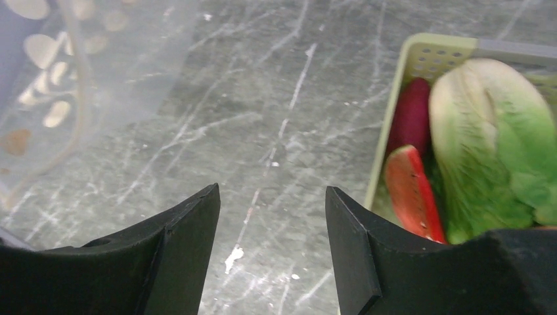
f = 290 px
So how far away from us is the spot at pixel (184, 132) in this picture? Round it. Say it as you would aloud.
Answer: forty-two centimetres
Need depth of the spot at pixel (502, 189) from the camera. Round it. Say it as you would aloud.
Answer: twenty-four centimetres
Estimate depth: the spot at pixel (510, 182). Round it. Say it as you would aloud.
Answer: twenty-three centimetres
Estimate how far from the lens the spot at pixel (346, 125) is. Round it. Say it as you would aloud.
Answer: thirty-seven centimetres
Verify: the spot at pixel (324, 98) has smaller depth from the camera than the spot at pixel (540, 186).
Answer: nope
Camera distance of the spot at pixel (397, 123)? Round it. Say it as you would aloud.
Answer: thirty centimetres
